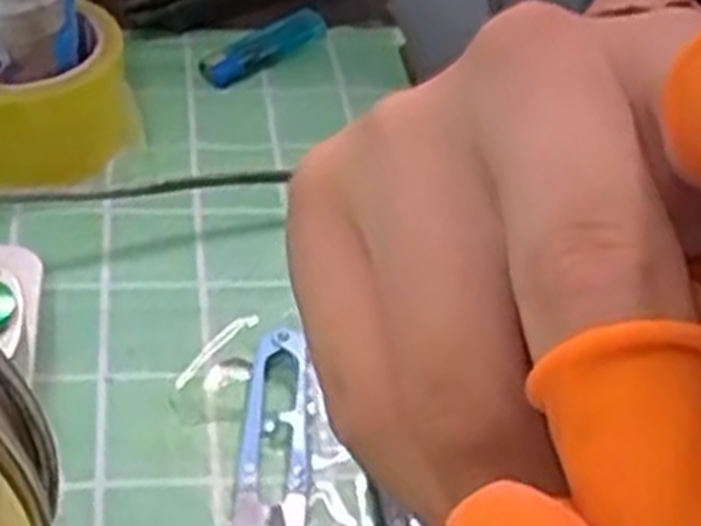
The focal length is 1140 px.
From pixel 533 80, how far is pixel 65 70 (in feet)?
1.144

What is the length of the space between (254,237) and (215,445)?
113mm

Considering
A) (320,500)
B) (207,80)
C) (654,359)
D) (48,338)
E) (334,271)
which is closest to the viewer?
(654,359)

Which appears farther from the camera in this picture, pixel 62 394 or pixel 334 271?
pixel 62 394

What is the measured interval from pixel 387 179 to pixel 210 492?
0.743ft

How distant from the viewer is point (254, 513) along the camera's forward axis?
0.375m

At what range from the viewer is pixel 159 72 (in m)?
0.570

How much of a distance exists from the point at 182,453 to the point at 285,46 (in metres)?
0.271

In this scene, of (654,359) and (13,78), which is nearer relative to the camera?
(654,359)

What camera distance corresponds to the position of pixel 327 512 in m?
0.383

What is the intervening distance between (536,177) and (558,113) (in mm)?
12

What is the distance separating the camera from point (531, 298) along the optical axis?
0.142 meters

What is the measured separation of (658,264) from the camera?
0.138 meters

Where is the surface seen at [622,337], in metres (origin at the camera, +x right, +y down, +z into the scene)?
(0.031, 0.008, 0.133)

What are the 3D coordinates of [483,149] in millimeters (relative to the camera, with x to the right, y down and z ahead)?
(20, -17, 170)

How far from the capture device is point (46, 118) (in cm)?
48.0

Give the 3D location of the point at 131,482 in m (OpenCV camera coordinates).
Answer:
(-0.073, 0.073, 0.380)

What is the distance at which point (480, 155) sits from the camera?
171 millimetres

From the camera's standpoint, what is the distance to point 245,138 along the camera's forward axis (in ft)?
1.754

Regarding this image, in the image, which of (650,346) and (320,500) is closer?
(650,346)

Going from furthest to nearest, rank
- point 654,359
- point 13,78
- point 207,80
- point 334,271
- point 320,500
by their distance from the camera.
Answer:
1. point 207,80
2. point 13,78
3. point 320,500
4. point 334,271
5. point 654,359

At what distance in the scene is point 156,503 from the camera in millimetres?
375

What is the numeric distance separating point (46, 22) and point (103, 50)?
0.030 meters
